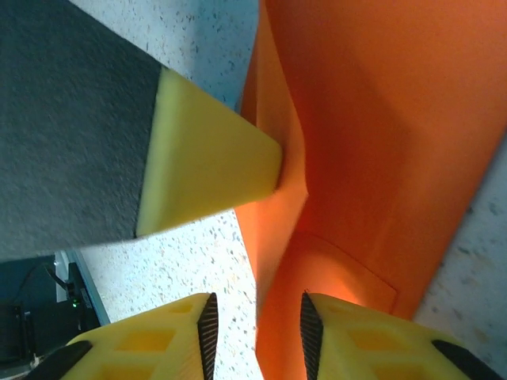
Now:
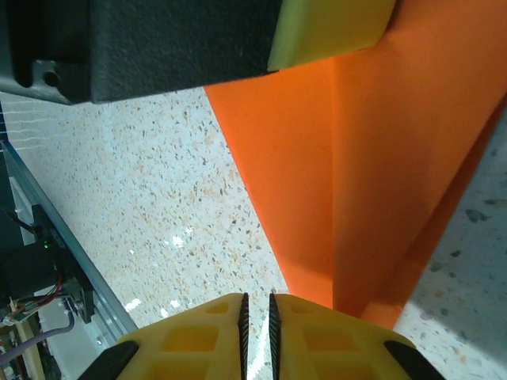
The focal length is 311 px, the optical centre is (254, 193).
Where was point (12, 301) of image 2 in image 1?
[35, 358]
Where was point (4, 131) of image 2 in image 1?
hidden
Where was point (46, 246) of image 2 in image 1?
[75, 305]
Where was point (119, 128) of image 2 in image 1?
hidden
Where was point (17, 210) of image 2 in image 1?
[55, 264]
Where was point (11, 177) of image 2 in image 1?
hidden
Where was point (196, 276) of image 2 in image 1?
hidden
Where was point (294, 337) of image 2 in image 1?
on the gripper
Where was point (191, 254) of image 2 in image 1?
hidden
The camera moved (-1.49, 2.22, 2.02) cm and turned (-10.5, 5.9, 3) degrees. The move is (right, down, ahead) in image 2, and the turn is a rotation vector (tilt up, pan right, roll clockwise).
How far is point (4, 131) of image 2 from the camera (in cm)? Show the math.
Match in image 1: hidden, so can't triangulate
Depth: about 55.6 cm
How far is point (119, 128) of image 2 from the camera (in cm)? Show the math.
Match in image 1: hidden, so can't triangulate
Depth: about 20.9 cm
